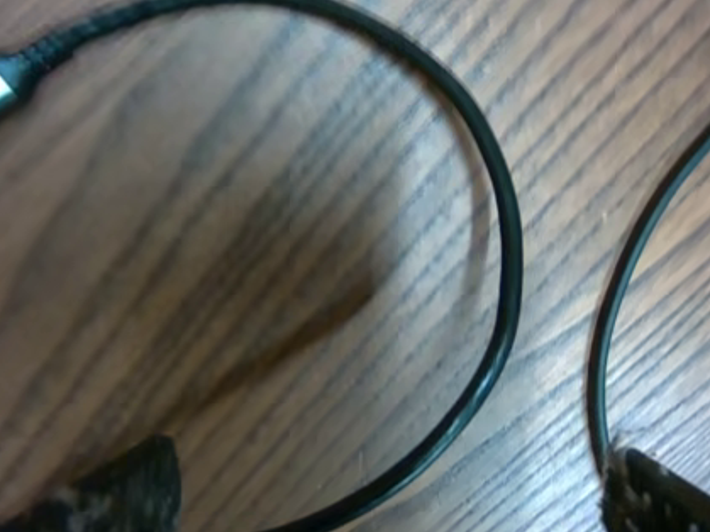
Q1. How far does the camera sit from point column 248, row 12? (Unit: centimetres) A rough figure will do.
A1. About 14cm.

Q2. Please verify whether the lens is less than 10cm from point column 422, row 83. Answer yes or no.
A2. No.

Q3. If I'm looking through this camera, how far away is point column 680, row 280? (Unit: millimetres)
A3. Somewhere near 151mm.

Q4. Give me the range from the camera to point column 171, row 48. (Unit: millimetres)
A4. Roughly 137mm.

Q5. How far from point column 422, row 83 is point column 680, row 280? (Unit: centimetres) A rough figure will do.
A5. roughly 9cm

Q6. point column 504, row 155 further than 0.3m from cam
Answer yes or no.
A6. No.

